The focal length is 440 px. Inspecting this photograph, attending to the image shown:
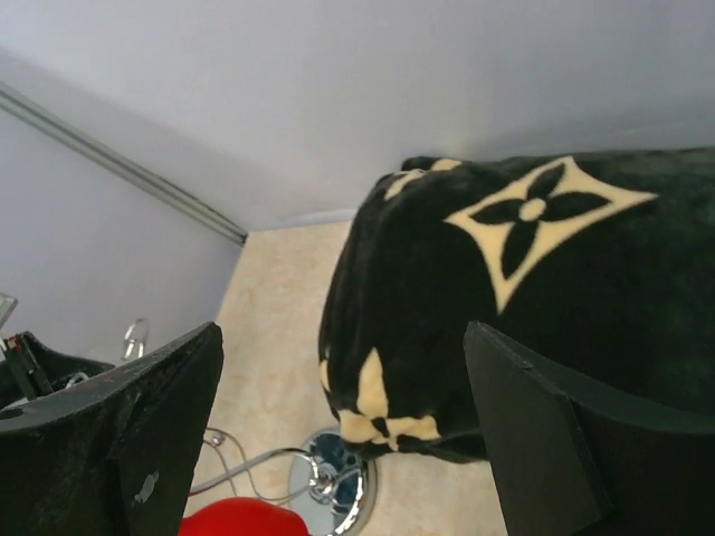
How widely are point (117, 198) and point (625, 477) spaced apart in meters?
0.97

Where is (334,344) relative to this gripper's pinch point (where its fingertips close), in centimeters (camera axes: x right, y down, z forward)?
(-2.2, 6.1, 33.9)

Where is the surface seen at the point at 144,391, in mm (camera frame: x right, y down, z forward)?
(-45, 25, 92)

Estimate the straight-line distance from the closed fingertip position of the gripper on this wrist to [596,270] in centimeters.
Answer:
22.9

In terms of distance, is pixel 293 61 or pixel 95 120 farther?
pixel 95 120

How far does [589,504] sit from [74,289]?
0.93 meters

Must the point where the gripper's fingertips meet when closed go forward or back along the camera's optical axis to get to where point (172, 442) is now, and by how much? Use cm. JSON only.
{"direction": "back", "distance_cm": 4.3}

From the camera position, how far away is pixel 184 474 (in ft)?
0.38

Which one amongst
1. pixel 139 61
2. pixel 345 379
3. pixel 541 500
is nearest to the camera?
pixel 541 500

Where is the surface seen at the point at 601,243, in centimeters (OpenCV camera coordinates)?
(17.1, -1.9, 30.5)

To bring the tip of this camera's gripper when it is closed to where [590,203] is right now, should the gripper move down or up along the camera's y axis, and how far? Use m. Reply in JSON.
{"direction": "up", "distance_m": 0.071}

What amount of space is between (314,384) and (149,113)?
1.692 feet

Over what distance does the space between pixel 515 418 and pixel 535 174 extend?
12.79 inches

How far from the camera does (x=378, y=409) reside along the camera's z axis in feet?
1.49

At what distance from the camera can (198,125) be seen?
0.70 metres

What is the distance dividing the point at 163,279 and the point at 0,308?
1.263 ft

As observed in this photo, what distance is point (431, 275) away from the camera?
402 millimetres

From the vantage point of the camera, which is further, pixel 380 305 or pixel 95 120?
pixel 95 120

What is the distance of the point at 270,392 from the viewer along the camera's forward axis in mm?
763

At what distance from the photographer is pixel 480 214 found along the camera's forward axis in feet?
1.27

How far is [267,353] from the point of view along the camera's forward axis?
81.1 cm

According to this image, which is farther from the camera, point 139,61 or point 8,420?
point 139,61

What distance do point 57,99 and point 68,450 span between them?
0.88 m

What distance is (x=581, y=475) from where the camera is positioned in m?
0.08

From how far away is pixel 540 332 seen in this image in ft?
1.06

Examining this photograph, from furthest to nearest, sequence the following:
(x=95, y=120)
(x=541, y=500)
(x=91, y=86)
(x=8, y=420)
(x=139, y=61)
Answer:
(x=95, y=120), (x=91, y=86), (x=139, y=61), (x=541, y=500), (x=8, y=420)

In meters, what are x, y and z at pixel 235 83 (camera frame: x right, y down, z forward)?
(-0.165, -0.254, 0.587)
